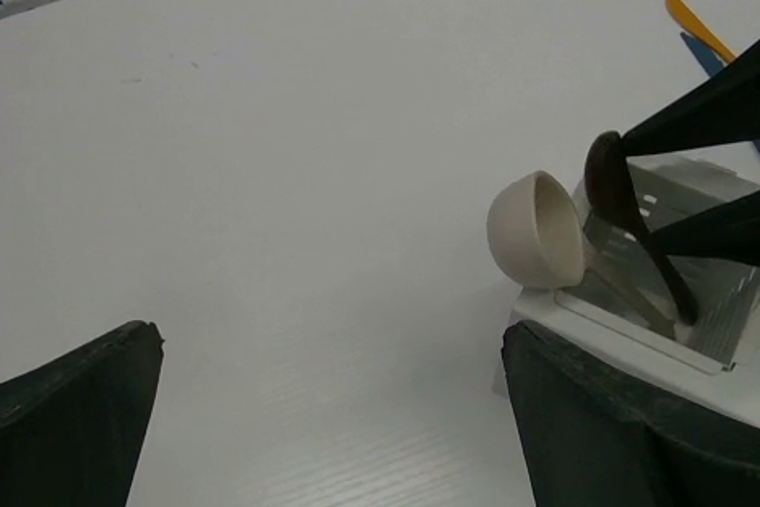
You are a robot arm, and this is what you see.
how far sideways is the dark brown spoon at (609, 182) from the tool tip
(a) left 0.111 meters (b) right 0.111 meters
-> (b)
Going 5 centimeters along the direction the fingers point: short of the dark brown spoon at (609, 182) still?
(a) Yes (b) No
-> (a)
